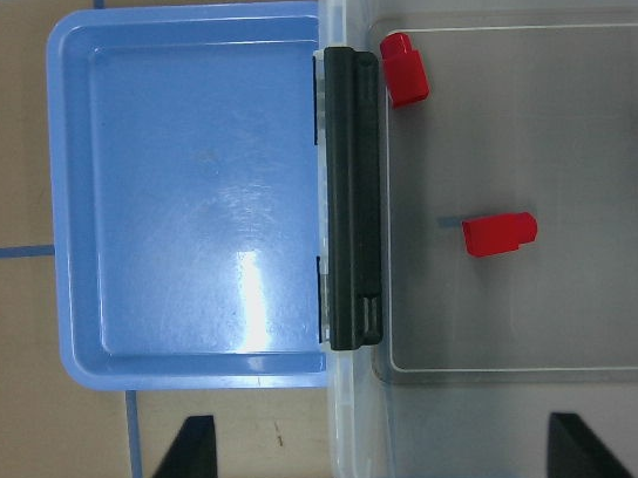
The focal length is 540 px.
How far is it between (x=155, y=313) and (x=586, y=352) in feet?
1.308

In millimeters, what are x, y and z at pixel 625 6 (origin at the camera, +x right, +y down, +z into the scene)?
(272, -207, 461)

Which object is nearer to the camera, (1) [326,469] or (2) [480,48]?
(2) [480,48]

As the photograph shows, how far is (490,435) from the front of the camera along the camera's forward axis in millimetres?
498

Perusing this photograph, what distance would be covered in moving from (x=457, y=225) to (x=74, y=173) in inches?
13.76

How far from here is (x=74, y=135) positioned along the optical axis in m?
0.498

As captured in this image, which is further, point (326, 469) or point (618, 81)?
point (326, 469)

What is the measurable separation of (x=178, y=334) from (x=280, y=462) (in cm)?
15.3

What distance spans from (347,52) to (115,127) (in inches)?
11.16

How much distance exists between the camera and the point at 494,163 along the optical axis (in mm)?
480

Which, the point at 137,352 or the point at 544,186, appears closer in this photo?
the point at 544,186

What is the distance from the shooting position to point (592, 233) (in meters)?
0.477

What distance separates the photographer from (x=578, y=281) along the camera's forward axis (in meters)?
0.482

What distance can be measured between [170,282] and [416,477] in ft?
0.957

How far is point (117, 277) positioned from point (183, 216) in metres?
0.085

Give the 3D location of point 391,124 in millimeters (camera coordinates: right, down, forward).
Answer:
(65, -103, 485)

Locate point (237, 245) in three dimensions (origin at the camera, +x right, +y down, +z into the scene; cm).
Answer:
(-7.5, 0.6, 50.6)

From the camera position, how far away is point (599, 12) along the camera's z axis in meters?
0.464

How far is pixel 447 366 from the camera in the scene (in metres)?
0.497

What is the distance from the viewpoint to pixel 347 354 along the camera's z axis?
32.8 cm

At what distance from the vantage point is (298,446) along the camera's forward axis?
1.687 feet
